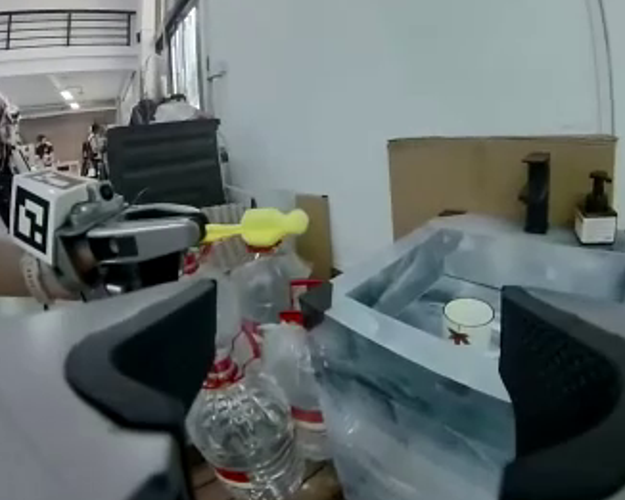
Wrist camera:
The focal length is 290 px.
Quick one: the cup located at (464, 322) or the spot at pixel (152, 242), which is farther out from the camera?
the cup located at (464, 322)
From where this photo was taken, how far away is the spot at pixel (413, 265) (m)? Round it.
0.60m
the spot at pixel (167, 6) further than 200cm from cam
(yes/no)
yes
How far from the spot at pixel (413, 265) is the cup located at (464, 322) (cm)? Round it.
21cm
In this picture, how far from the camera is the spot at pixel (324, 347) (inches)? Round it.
19in
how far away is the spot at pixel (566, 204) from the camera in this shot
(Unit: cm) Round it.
50cm
